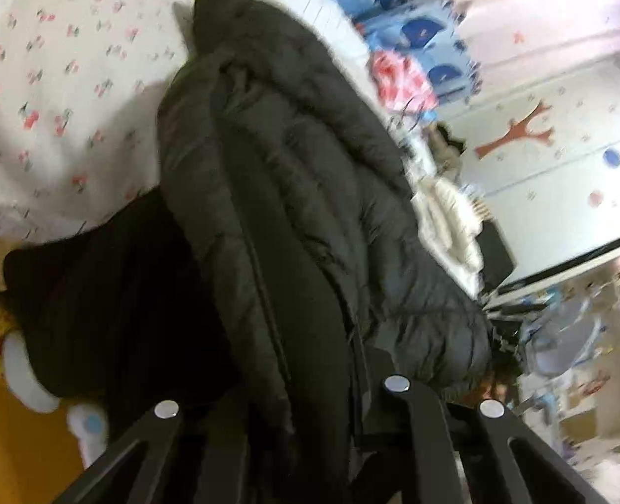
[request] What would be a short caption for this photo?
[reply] Gripper reaching for a dark jacket on a bed
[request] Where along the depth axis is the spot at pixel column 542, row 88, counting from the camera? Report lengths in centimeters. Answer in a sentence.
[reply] I'd say 144.1 centimetres.
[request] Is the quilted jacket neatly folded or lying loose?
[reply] Lying loose
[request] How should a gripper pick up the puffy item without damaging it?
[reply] Pinch a fold gently and lift slowly
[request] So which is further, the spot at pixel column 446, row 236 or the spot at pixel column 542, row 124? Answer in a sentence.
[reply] The spot at pixel column 542, row 124 is the farther one.
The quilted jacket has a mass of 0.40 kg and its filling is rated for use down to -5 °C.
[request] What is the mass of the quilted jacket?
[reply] 0.40 kg
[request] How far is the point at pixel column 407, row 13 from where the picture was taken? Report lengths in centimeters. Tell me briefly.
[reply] About 96.1 centimetres from the camera.
